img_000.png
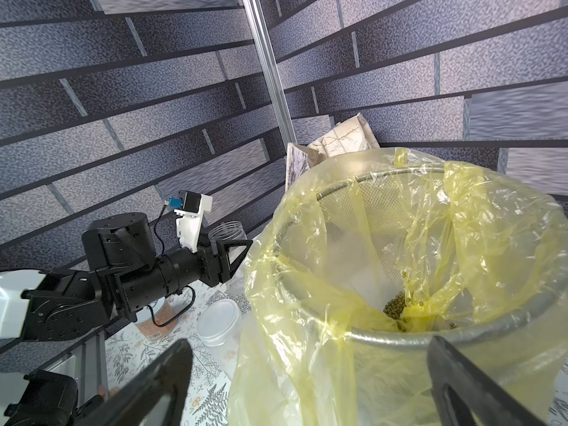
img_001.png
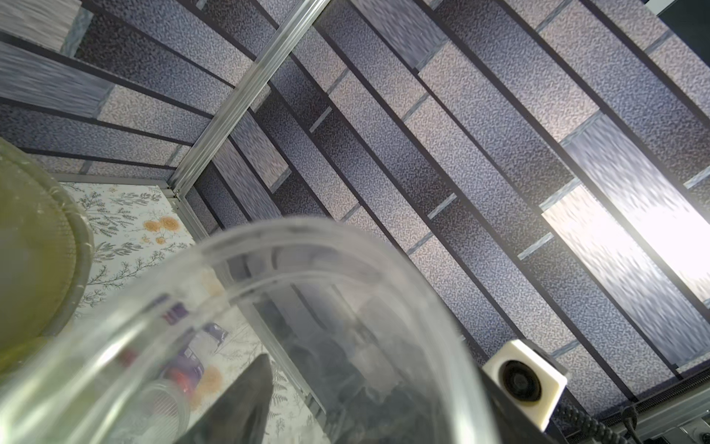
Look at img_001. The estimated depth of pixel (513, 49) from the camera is 47 cm.
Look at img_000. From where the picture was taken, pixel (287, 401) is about 15 cm away.
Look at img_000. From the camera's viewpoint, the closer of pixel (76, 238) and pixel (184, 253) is pixel (184, 253).
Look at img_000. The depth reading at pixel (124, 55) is 59 cm.
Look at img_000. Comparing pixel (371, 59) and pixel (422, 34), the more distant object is pixel (371, 59).
